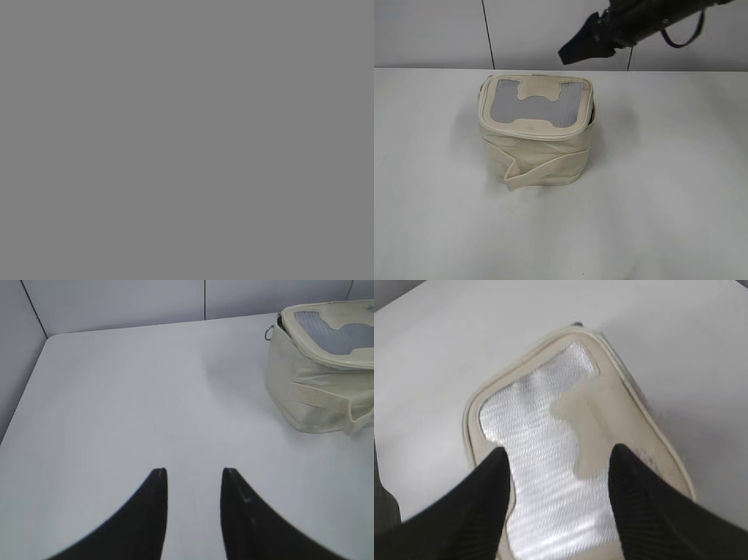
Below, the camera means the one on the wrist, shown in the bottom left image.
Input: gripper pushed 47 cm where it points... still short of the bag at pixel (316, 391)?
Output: no
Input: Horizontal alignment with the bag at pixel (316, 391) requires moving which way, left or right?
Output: Right, I think.
